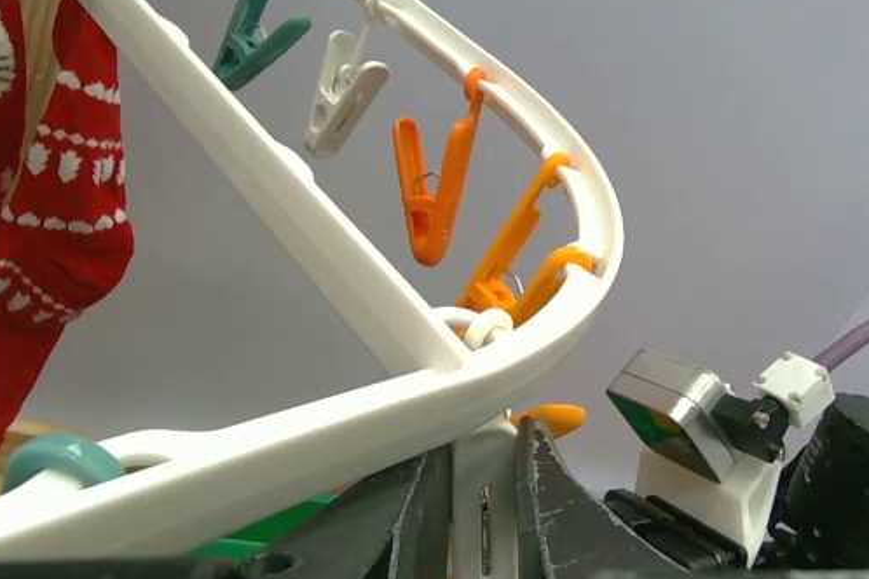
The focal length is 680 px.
<question>Someone named the side of the teal clip near (x=70, y=454) that the orange clip near (x=431, y=225) is on and got it right. Which side did they name, left or right?</question>
<answer>right</answer>
<question>If the image were rotated 90 degrees counterclockwise, would the orange clip near (x=431, y=225) be above or below the teal clip near (x=70, y=454)?</question>
<answer>above</answer>
<question>Treated as a south-up map, would the orange clip near (x=431, y=225) lie to the north of the teal clip near (x=70, y=454)?</question>
<answer>no</answer>
